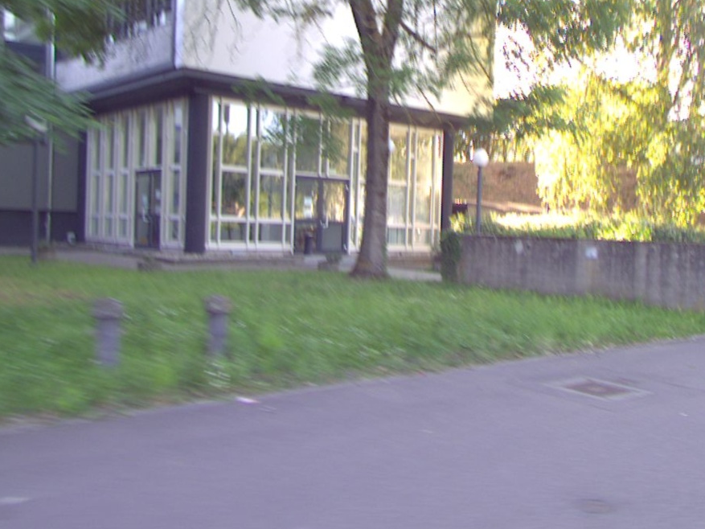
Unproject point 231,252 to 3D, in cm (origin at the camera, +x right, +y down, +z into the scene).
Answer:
(-324, -30, 2161)

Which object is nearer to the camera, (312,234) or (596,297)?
(596,297)

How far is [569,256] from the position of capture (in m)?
14.1

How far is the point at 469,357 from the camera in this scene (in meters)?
8.04

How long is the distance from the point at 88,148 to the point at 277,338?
73.9 feet

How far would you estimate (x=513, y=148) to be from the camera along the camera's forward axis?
51.0 meters

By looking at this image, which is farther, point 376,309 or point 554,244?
point 554,244

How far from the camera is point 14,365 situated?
5976 mm

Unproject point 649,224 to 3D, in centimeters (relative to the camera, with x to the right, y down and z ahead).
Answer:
(709, -92, 1888)

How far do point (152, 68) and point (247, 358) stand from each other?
16730mm

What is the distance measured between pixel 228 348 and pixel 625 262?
841cm

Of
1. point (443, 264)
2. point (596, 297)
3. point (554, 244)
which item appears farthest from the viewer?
point (443, 264)

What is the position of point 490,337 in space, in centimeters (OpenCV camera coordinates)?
(150, 76, 864)

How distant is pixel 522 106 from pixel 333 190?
594 inches

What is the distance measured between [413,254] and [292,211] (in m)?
4.40

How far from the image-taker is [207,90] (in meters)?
22.0

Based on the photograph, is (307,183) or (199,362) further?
(307,183)

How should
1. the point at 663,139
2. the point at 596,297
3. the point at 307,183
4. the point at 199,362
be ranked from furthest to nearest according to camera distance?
1. the point at 307,183
2. the point at 663,139
3. the point at 596,297
4. the point at 199,362

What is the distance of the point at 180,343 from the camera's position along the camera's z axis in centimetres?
695

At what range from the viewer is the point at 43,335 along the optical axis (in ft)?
22.1

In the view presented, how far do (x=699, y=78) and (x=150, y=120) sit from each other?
740 inches

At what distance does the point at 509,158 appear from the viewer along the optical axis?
47263 millimetres

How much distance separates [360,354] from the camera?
24.3 feet
